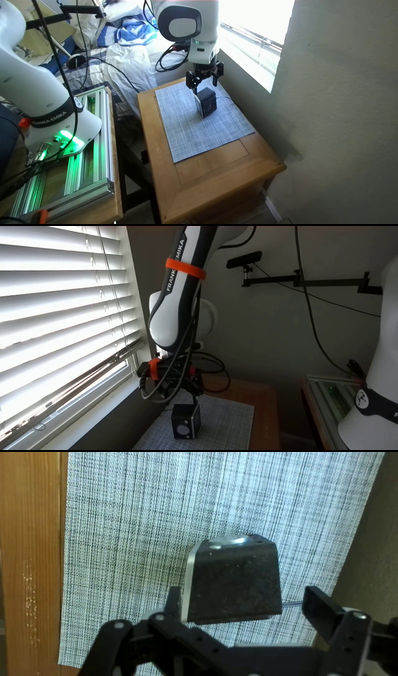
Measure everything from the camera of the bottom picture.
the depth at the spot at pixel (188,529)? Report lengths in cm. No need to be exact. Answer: 27 cm.
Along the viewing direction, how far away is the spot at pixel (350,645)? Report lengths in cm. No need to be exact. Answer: 9 cm.
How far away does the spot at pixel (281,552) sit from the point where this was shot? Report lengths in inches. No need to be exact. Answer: 11 in.
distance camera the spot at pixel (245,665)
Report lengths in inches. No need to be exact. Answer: 3 in.
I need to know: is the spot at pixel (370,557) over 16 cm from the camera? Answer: Yes.
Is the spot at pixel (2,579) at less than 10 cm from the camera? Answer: No.
